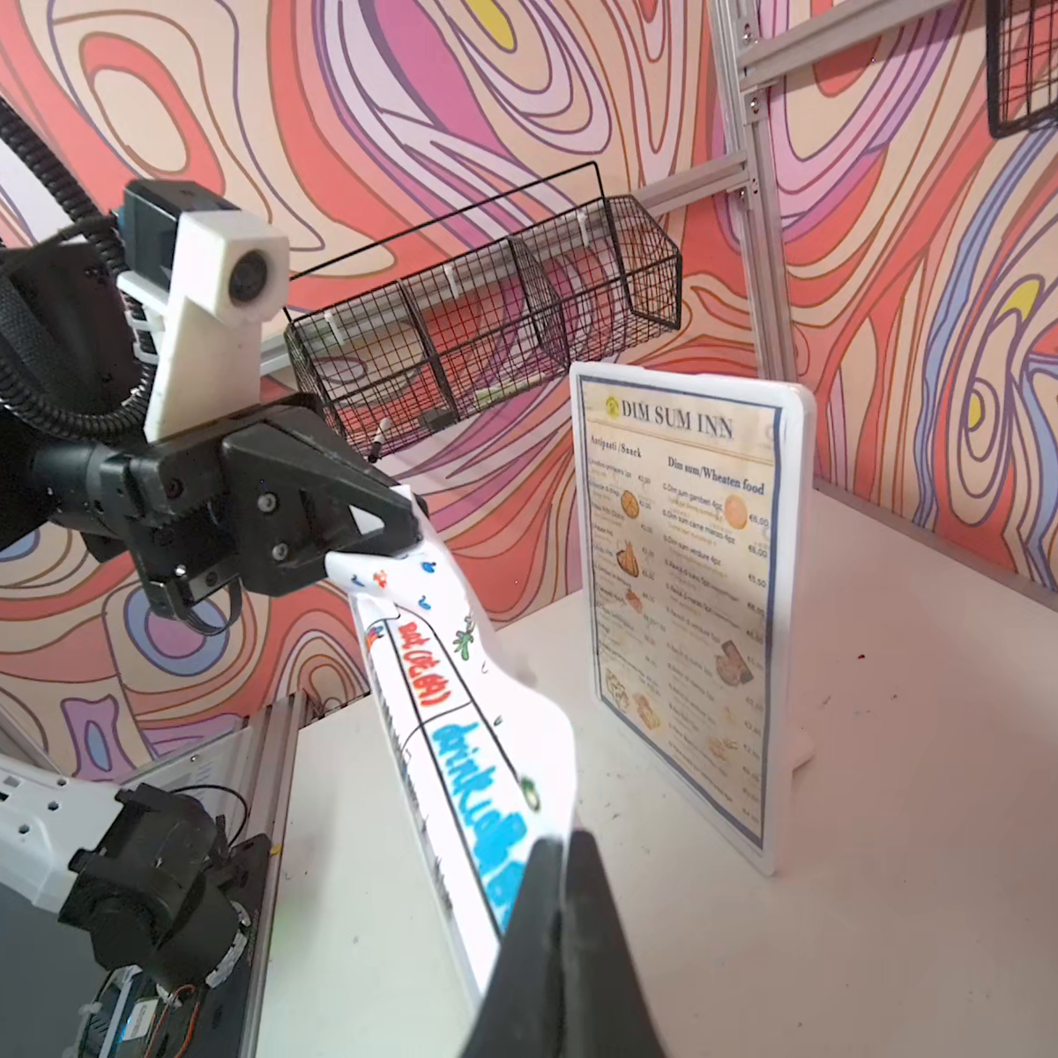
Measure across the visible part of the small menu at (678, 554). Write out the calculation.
Actual span ≈ 29.0 cm
Edges: (678, 376), (678, 771)
Apparent span = 771 - 376 = 395 px
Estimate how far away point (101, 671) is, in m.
0.68
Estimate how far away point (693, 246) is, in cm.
72.4
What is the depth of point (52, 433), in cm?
24.3
